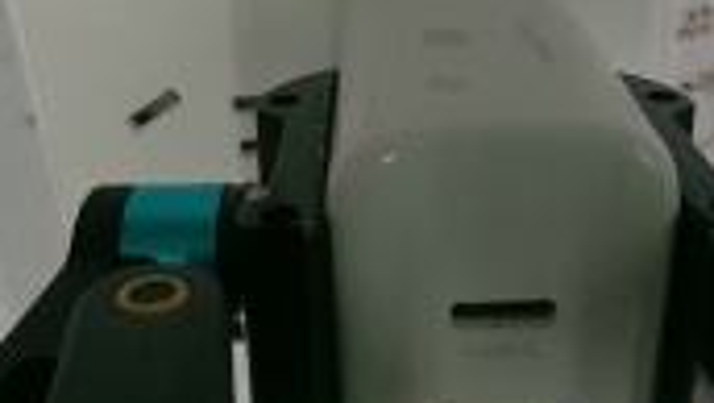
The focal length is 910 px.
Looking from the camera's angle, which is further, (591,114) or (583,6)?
(583,6)

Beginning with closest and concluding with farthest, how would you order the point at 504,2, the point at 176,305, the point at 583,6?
1. the point at 176,305
2. the point at 504,2
3. the point at 583,6

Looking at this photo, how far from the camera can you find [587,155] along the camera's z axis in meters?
0.07

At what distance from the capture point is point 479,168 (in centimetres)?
7.1

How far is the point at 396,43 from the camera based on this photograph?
0.264ft

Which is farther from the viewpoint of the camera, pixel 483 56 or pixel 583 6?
pixel 583 6

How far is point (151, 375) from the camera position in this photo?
0.209 ft

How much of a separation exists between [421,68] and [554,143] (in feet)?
0.04

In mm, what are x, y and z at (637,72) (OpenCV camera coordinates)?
(34, -16, 108)

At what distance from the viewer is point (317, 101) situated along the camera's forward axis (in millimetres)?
103

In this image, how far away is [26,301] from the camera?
17.0 centimetres

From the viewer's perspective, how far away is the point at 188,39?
0.12 m

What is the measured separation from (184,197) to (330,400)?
0.02 meters

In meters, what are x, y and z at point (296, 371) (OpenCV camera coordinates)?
(-0.005, 0.015, 0.081)

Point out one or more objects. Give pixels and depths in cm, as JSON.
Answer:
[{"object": "white USB charger block", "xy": [491, 301], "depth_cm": 7.7}]

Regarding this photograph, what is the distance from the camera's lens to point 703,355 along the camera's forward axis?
7.9 centimetres
